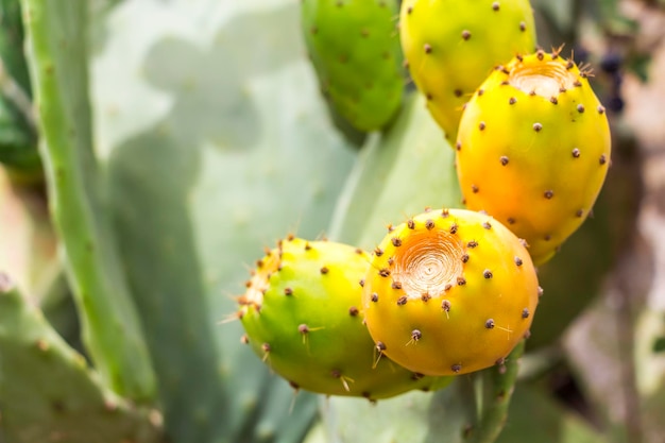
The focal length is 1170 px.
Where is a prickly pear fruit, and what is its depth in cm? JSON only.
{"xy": [319, 323], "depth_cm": 35.9}
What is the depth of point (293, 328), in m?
0.359
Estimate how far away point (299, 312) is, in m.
0.359
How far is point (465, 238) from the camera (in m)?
0.329
